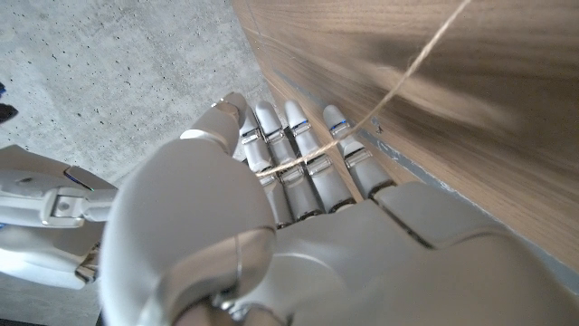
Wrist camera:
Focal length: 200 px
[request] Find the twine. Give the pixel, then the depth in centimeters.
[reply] [412, 67], 15.3 centimetres
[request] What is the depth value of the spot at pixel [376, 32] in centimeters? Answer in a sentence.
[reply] The distance from the camera to the spot at pixel [376, 32] is 16.7 centimetres.
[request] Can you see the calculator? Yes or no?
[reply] No
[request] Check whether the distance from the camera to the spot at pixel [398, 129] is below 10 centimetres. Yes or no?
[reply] No
